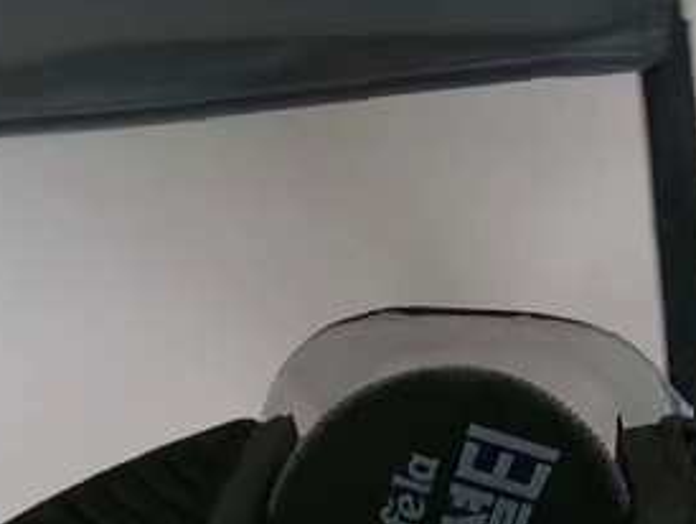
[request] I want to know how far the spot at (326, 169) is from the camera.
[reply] It's 34.7 cm away.
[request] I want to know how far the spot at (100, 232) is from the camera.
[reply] It's 35.6 cm away.
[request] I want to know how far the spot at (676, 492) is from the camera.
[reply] It's 9.4 cm away.
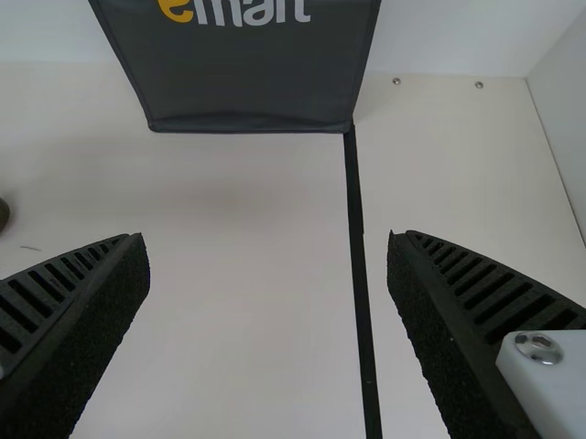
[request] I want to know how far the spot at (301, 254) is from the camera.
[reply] It's 45.3 cm away.
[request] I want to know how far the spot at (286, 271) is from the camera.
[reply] It's 44.3 cm away.
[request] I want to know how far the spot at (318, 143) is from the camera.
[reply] It's 52.7 cm away.
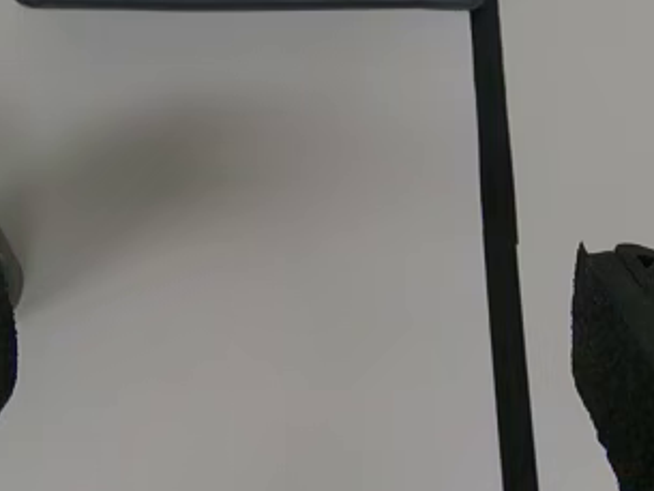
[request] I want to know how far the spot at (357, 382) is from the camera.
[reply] It's 43.4 cm away.
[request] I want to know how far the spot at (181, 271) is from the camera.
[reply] It's 45.6 cm away.
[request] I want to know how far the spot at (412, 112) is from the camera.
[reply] It's 49.8 cm away.
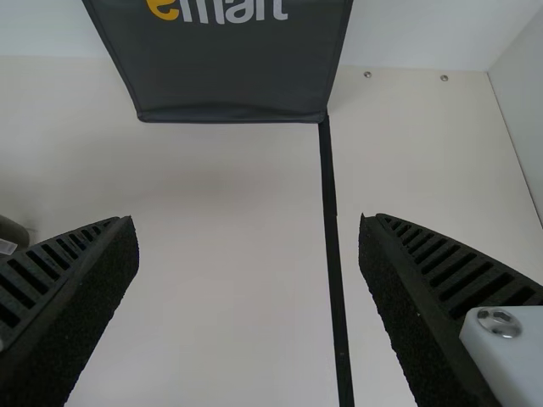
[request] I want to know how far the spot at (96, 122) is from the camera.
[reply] It's 51.9 cm away.
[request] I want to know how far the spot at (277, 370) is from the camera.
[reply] It's 38.3 cm away.
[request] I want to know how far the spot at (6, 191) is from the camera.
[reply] It's 46.4 cm away.
